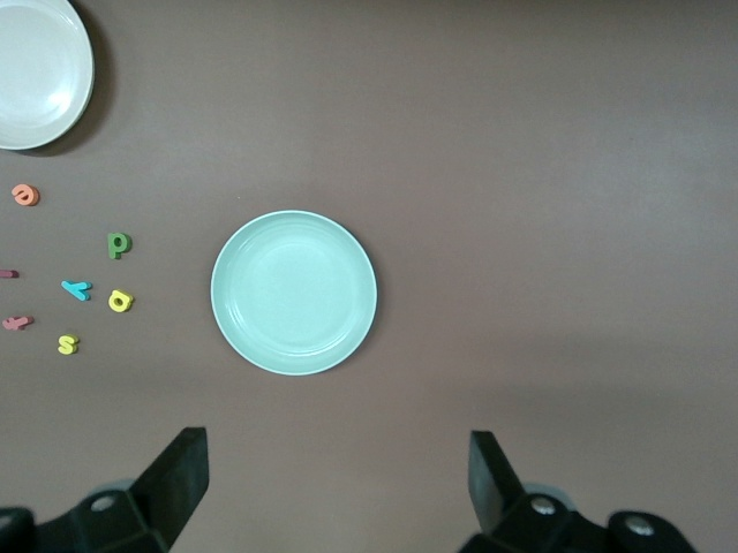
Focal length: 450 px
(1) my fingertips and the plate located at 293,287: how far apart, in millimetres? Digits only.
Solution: 399
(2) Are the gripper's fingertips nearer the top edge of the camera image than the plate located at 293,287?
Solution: no
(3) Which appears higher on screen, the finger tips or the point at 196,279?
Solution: the point at 196,279
